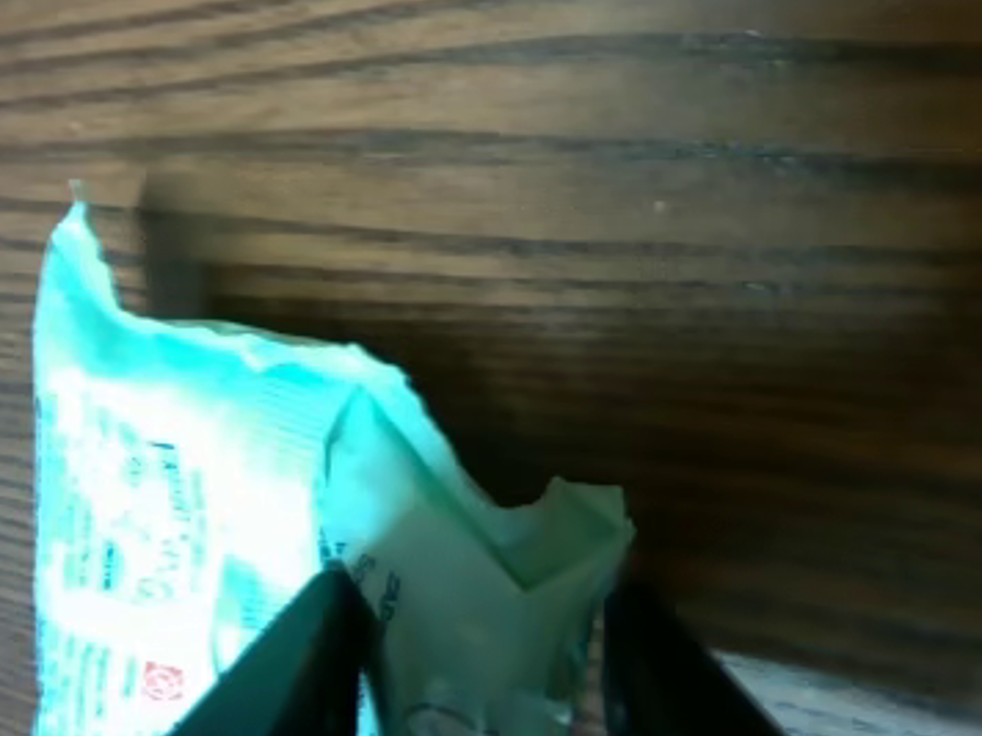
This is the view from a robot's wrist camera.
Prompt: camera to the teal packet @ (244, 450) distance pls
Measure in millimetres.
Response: About 91 mm.

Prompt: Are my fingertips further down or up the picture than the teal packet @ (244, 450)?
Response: The fingertips are further down in the picture.

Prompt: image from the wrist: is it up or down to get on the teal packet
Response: That's a move up.

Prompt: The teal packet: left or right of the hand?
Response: Left!

